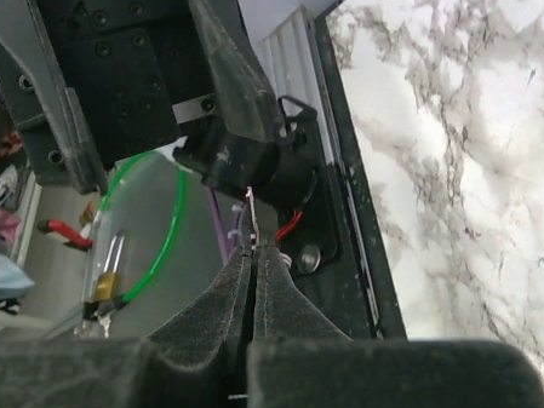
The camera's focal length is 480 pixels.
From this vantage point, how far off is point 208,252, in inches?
Point 208,252 sits about 24 inches away.
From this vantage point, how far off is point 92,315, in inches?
The depth is 30 inches.
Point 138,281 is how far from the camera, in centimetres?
Roughly 72 centimetres from the viewpoint.
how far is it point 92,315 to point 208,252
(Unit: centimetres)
approx 29 centimetres
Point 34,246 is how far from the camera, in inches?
It's about 89 inches away.
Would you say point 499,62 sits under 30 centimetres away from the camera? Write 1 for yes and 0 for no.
0
